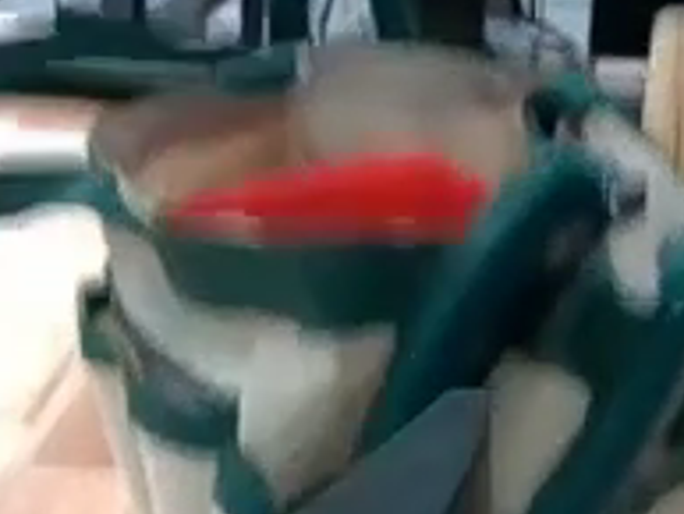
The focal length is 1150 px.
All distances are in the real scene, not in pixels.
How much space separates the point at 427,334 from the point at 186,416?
58 mm

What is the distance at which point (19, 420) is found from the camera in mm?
435

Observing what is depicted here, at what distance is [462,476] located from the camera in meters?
0.085

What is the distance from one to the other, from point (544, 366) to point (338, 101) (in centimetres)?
17.4

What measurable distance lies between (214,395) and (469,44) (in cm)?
51.6

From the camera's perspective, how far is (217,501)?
0.770ft

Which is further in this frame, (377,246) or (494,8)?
(494,8)

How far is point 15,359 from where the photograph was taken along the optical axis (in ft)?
1.556

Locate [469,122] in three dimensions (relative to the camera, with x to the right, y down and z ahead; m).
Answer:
(0.040, -0.041, 0.349)

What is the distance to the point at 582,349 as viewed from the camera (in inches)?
7.85

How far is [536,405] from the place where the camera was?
0.205m

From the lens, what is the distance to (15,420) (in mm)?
436

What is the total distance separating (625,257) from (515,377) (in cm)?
3.0

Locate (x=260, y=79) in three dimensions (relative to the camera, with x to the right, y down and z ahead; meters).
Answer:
(-0.021, -0.049, 0.327)

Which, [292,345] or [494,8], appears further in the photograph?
[494,8]

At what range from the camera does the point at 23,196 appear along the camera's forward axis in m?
0.239

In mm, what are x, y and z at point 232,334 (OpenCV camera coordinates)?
(-20, 15, 230)

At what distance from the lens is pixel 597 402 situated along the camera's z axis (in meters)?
0.200

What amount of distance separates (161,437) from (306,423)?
4.0 centimetres

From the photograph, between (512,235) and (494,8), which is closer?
(512,235)
